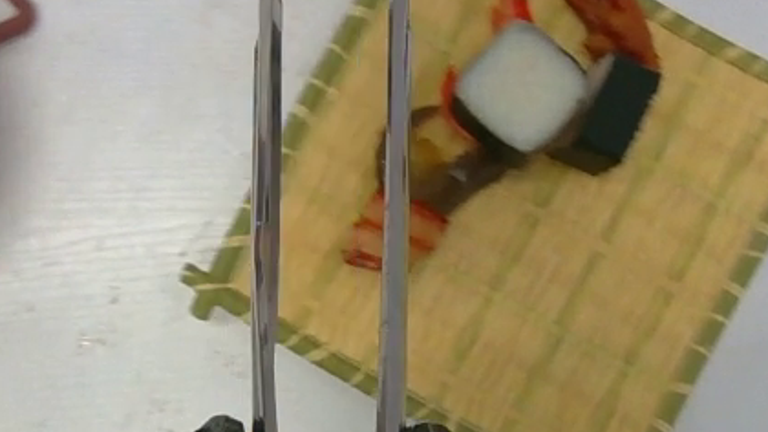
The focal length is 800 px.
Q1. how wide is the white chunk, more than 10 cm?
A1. nope

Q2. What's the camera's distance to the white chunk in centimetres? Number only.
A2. 30

